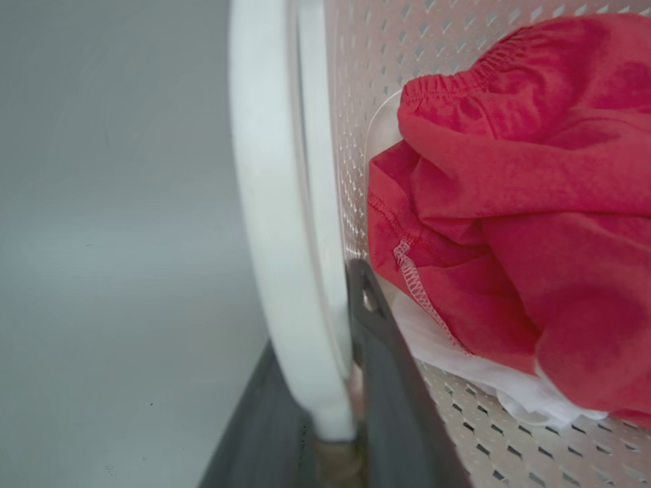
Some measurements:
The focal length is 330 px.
Along the viewing direction, how far away is the spot at (104,382), in meters? Leave out the unit.
Answer:
0.270
How far does the camera sit from the spot at (385,174), in meters? Leave out the unit.
Answer:
0.176
Determine whether the spot at (116,22) is positioned at a distance of less than 0.2 meters from the camera. Reply YES or NO.
Answer:
NO
Estimate the true distance between the spot at (1,267) and the spot at (385,174). [meters] Leave out the unit.
Answer:
0.371
How far apart are the spot at (56,380) and the spot at (116,22) in real space, point to point, in meters? Leave out the unit.
Answer:
0.343
For this image, determine the depth of the spot at (56,380). [meters] Leave out the unit.
Answer:
0.279
What distance is the spot at (563,51) from the camera at, in meters? Leave out the unit.
Answer:
0.156
